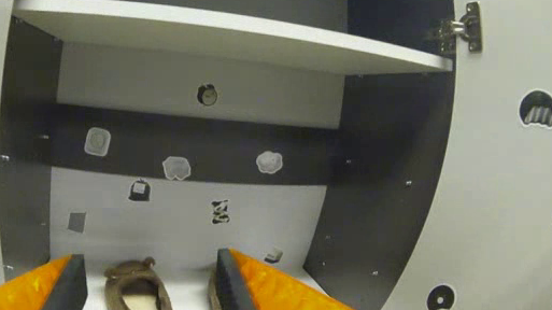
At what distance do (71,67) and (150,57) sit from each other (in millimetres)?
137

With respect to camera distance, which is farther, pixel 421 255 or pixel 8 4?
pixel 421 255

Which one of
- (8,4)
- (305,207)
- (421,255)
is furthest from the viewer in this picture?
(305,207)

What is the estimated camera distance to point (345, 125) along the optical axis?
0.650 m

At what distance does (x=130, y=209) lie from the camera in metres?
0.564

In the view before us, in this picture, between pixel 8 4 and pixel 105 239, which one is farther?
pixel 105 239

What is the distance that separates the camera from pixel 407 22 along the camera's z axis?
1.571 feet

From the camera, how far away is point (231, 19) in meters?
0.299

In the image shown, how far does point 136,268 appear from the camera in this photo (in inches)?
19.30

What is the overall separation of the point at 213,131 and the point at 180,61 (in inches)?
5.85

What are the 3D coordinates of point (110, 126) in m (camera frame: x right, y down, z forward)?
(-0.273, -0.050, 0.521)

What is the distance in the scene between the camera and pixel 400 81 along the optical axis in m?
0.509

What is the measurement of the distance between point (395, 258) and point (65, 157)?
0.571 meters

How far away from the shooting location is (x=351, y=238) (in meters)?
0.592

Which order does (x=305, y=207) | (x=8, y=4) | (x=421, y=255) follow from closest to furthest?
(x=8, y=4)
(x=421, y=255)
(x=305, y=207)

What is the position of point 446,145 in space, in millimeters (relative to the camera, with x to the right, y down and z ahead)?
(237, -3, 432)

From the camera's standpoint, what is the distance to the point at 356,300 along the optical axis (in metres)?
0.541

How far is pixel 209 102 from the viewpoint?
574 mm

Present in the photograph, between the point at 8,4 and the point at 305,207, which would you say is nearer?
the point at 8,4

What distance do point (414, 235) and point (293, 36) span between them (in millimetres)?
357

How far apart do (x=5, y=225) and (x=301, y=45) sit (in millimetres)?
408

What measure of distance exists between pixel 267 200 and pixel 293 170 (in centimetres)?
7.9

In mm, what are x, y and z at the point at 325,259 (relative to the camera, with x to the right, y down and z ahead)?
(110, 230, 649)
